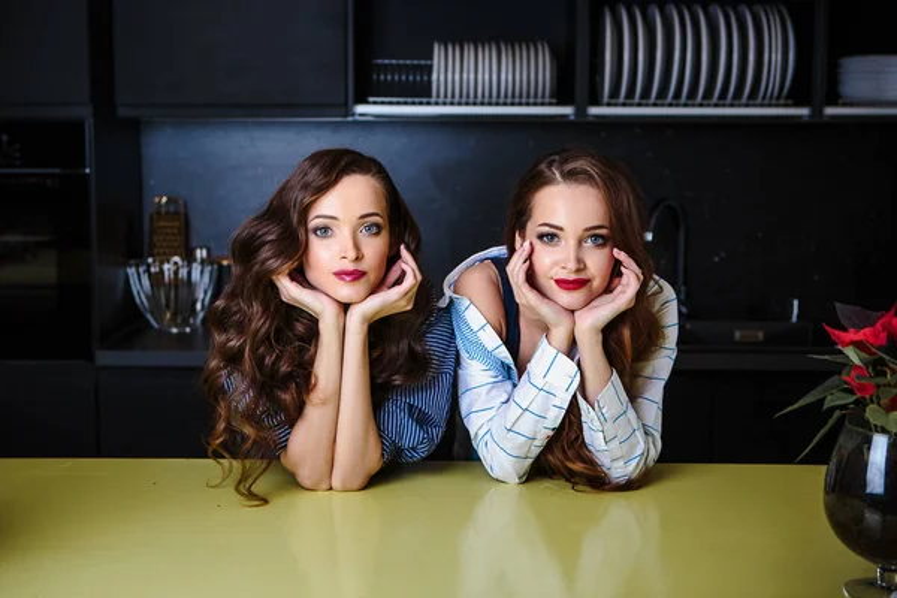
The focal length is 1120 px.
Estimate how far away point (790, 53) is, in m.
2.91
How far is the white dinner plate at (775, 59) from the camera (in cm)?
289.6
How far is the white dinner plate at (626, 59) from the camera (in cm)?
287.7
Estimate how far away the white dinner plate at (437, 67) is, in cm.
290.8
